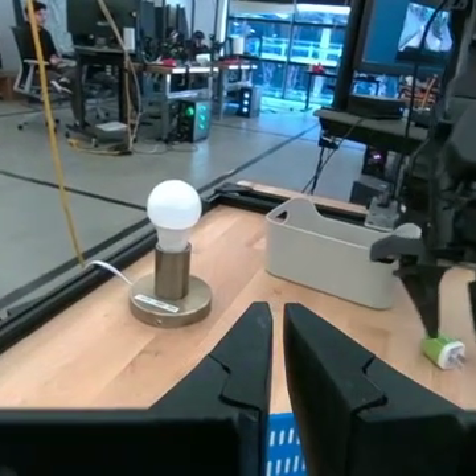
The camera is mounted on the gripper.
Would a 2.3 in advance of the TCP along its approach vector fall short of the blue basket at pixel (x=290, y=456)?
Yep
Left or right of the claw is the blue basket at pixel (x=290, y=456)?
right
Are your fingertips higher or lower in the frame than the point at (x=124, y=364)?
Higher
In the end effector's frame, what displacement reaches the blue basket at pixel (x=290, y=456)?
Right by 1.1 in, down by 7.8 in and forward by 5.6 in
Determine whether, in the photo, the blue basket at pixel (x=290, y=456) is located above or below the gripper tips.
Below
